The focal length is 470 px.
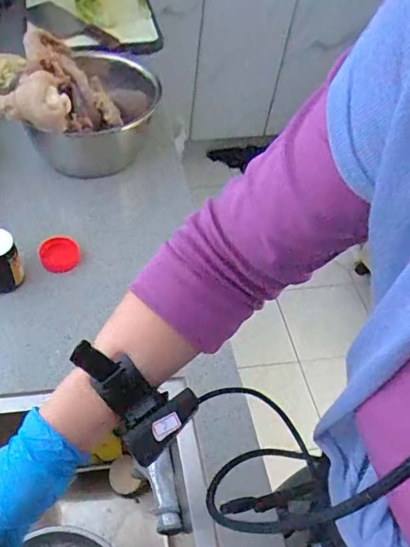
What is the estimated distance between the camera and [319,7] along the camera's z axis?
185.5cm

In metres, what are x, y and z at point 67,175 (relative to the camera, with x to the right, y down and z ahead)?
(-0.231, -0.153, 0.792)

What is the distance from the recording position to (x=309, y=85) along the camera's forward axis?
1992mm

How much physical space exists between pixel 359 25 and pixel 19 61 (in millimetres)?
1374

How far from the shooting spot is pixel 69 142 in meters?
0.752

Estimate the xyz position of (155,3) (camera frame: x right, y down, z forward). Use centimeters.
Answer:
(-15.3, -69.3, 141.7)

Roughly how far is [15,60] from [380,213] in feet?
2.963

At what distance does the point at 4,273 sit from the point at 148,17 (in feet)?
2.521

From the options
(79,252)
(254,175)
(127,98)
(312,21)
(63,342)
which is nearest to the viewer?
(254,175)

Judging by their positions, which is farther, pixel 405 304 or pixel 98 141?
pixel 98 141

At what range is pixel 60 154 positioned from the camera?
2.513ft

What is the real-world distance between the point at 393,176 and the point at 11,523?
0.342 m

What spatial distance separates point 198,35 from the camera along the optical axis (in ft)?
5.417

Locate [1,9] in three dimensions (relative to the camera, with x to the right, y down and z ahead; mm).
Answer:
(-502, -618, 1217)

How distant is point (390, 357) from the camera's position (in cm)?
28.3

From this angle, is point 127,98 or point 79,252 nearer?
point 79,252

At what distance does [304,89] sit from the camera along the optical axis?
1.982 meters

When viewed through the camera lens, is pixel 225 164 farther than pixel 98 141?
Yes

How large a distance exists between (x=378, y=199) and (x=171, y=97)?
1494 millimetres

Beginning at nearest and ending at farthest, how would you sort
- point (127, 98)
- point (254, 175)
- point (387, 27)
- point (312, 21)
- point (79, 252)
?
point (387, 27), point (254, 175), point (79, 252), point (127, 98), point (312, 21)

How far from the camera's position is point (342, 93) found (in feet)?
0.908

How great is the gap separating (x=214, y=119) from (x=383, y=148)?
1.635 metres

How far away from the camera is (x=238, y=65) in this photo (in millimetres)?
1794
